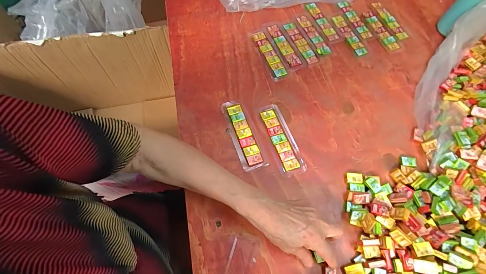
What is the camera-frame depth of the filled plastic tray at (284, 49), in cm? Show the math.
Edges: (270, 25), (297, 66)
Real span parallel to the image plane ~ 10.5 cm
Span in pixels = sqrt((297 - 270)**2 + (66 - 25)**2) = 49 px
Focal length ~ 250 px
Depth = focal length * real span / span in pixels = 250 * 10.5 / 49 = 53.6 cm
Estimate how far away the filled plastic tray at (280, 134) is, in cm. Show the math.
Edges: (267, 106), (296, 172)
Real span parallel to the image plane ~ 12.9 cm
Span in pixels = sqrt((296 - 267)**2 + (172 - 106)**2) = 72 px
Depth = focal length * real span / span in pixels = 250 * 12.9 / 72 = 44.8 cm
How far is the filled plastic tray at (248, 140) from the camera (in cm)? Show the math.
Edges: (225, 102), (257, 168)
Real span parallel to the image plane ~ 13.1 cm
Span in pixels = sqrt((257 - 225)**2 + (168 - 102)**2) = 73 px
Depth = focal length * real span / span in pixels = 250 * 13.1 / 73 = 44.9 cm
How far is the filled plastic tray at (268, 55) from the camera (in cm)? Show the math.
Edges: (258, 31), (281, 78)
Real span parallel to the image plane ~ 10.9 cm
Span in pixels = sqrt((281 - 258)**2 + (78 - 31)**2) = 52 px
Depth = focal length * real span / span in pixels = 250 * 10.9 / 52 = 52.4 cm
